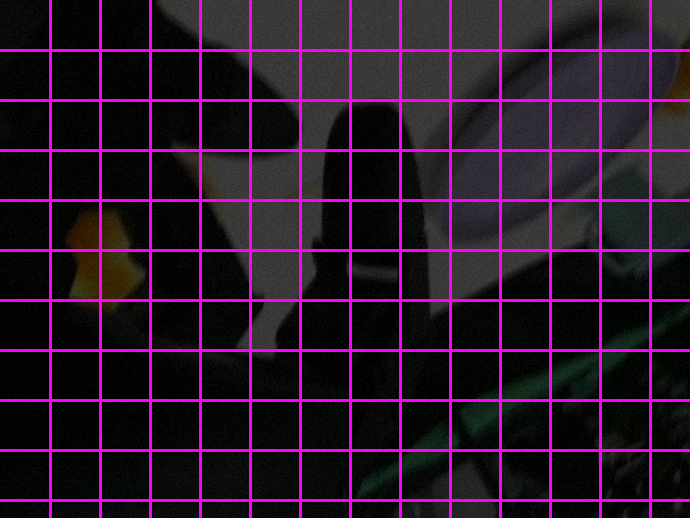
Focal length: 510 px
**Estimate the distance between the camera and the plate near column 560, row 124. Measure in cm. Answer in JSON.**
{"estimate_cm": 37.8}

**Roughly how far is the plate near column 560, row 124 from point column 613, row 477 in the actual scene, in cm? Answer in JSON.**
{"estimate_cm": 491.8}

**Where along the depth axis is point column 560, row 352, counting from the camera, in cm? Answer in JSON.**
{"estimate_cm": 96.7}

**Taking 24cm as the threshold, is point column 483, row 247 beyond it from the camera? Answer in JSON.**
{"estimate": true}

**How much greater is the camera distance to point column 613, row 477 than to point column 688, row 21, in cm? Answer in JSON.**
{"estimate_cm": 394.6}

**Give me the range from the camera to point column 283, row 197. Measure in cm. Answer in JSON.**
{"estimate_cm": 29.3}

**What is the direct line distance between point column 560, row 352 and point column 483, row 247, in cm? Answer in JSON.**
{"estimate_cm": 55.8}

